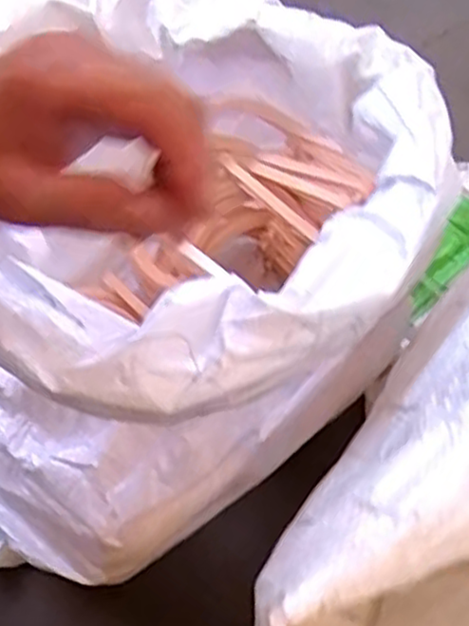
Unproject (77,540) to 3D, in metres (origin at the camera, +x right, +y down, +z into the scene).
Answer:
(-0.124, 0.178, 0.550)

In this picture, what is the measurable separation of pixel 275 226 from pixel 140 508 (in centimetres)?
33.5

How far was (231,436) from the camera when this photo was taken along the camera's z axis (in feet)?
1.592

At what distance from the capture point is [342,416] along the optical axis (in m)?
0.679

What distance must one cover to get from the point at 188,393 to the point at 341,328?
9.0 centimetres

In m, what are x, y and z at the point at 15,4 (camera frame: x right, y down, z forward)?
(-0.164, -0.229, 0.585)

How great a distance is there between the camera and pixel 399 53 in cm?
49.3

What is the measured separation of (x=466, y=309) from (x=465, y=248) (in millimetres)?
362

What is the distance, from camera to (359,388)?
67.3 centimetres

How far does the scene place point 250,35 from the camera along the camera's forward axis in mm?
529

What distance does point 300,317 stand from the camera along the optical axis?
381mm

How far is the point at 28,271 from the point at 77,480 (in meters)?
0.183

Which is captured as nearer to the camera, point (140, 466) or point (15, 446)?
point (140, 466)

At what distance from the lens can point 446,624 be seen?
0.274 m

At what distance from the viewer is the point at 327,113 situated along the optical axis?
0.532 meters

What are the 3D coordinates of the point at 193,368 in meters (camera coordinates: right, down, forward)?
(-0.022, 0.030, 0.388)

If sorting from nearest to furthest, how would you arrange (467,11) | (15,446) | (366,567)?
(366,567), (15,446), (467,11)

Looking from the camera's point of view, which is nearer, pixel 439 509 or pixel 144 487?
pixel 439 509

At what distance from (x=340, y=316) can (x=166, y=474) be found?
0.188 meters

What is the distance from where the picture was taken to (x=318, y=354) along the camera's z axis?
39.3 cm

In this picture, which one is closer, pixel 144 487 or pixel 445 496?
pixel 445 496

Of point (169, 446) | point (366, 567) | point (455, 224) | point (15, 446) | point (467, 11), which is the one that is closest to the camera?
point (366, 567)
